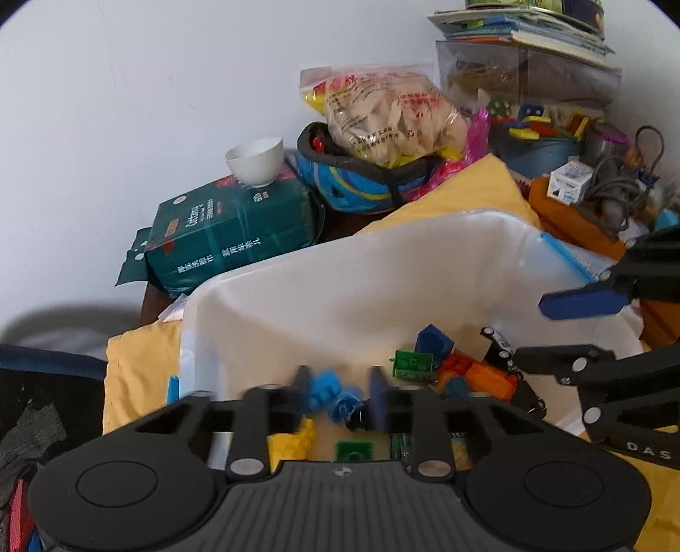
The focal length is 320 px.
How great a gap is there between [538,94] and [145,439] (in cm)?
63.2

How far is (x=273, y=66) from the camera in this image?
1.440 feet

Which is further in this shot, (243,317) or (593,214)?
(593,214)

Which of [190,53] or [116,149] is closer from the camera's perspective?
[190,53]

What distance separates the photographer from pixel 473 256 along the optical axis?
262 mm

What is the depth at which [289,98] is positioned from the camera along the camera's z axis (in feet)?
1.614

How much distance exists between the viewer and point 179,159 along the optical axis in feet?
1.627

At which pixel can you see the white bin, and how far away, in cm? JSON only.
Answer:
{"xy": [340, 280], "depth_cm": 24.1}

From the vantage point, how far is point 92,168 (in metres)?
0.422

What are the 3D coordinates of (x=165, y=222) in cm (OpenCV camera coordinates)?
(-28.6, -12.8, 45.3)

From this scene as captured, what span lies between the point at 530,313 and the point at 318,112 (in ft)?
1.637

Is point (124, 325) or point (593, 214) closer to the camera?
point (593, 214)

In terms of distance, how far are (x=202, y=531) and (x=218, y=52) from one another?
608mm

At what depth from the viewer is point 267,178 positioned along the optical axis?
45.8cm

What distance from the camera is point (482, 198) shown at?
388 mm

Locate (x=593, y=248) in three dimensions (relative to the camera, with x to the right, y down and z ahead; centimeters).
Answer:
(34.1, -7.0, 31.9)

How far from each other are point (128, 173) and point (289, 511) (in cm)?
63.7

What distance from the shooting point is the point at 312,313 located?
254 mm
